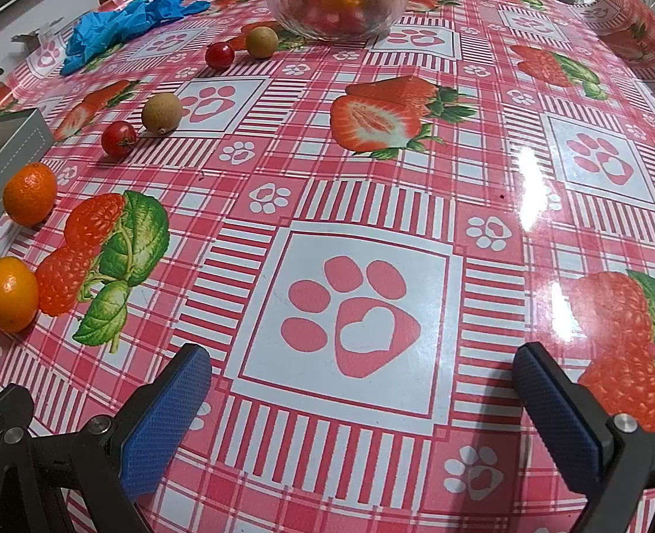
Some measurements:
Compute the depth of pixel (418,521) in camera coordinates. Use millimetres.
~83mm
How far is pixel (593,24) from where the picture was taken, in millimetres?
~287mm
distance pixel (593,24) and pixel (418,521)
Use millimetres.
~543mm
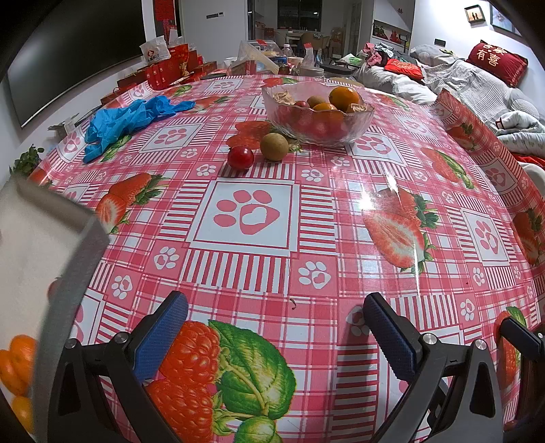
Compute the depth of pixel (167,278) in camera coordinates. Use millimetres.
~120mm
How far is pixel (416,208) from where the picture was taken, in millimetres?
~156mm
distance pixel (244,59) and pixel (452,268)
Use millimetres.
~756mm
